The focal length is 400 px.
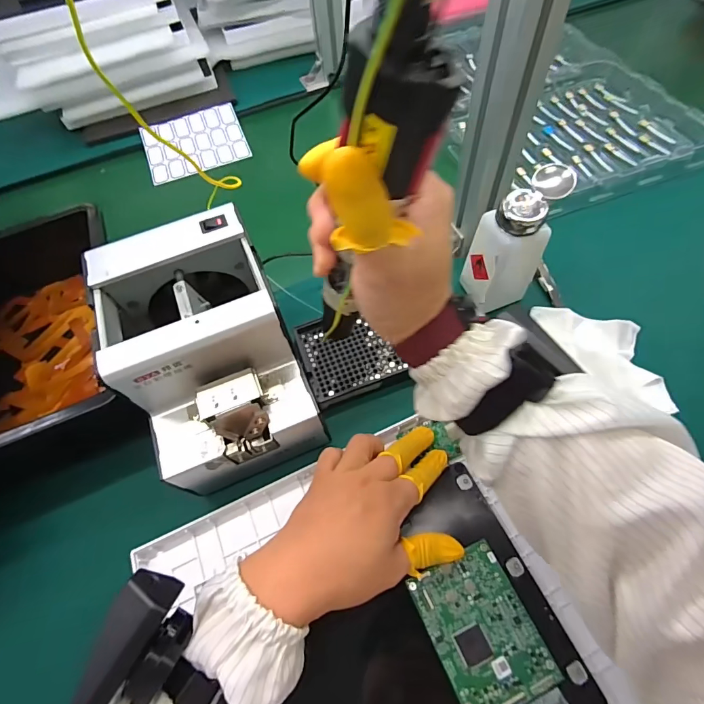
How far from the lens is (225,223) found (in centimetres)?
32.1

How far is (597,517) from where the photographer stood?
0.672ft

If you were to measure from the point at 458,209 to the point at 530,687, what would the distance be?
0.42m

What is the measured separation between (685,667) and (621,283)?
0.72 m

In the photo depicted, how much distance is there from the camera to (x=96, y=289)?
1.001ft

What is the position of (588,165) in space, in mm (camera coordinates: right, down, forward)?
(320, -253, 546)

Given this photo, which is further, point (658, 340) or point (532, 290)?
point (658, 340)

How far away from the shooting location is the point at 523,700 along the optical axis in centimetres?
26.9

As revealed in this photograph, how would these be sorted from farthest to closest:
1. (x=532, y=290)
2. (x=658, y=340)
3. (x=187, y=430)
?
(x=658, y=340)
(x=532, y=290)
(x=187, y=430)

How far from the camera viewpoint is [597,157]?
55.2 cm

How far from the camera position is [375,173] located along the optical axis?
16.7 cm

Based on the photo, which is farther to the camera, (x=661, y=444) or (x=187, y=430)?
(x=187, y=430)

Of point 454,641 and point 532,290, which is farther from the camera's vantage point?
point 532,290

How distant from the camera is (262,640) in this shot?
22.2 centimetres

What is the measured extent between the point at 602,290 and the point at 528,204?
1.806 feet

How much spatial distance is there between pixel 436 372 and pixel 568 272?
71.1 cm

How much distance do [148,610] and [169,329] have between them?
16.7 cm

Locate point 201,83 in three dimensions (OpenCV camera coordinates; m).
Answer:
(-0.258, -0.463, 0.694)

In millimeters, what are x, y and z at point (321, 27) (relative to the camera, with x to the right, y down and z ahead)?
(-49, -515, 641)

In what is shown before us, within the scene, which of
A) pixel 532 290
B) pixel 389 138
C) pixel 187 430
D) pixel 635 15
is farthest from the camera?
pixel 635 15

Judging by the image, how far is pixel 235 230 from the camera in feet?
1.04

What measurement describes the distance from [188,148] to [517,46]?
53.7 cm

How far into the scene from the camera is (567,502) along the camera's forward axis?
21.8 cm
